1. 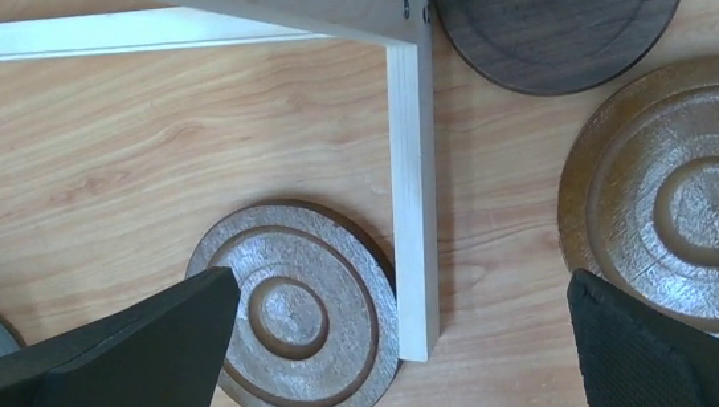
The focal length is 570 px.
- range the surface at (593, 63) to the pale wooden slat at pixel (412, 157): 0.07 meters
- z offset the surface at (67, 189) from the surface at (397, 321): 0.06 meters
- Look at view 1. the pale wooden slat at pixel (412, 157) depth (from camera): 0.21 meters
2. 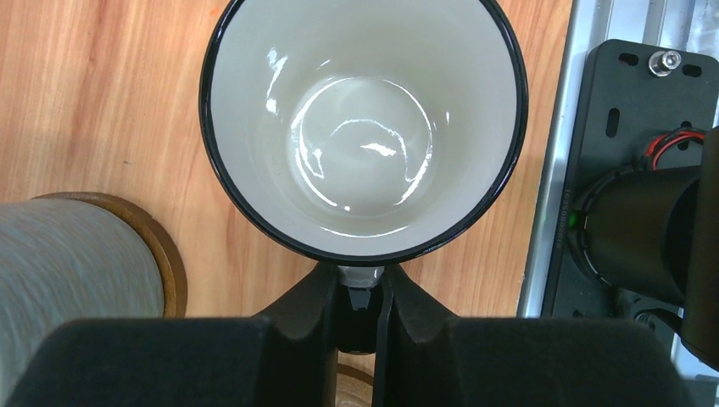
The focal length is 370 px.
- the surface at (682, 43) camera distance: 0.20 meters
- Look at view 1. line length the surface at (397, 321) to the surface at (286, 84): 0.11 meters
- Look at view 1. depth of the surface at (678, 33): 0.19 meters
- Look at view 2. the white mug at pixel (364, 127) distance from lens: 0.13 meters
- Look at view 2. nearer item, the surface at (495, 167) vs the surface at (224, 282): the surface at (495, 167)
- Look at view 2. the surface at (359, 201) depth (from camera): 0.13 meters
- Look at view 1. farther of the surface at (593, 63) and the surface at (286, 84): the surface at (286, 84)
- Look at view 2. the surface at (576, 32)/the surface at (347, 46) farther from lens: the surface at (576, 32)
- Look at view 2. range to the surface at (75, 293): 0.13 meters
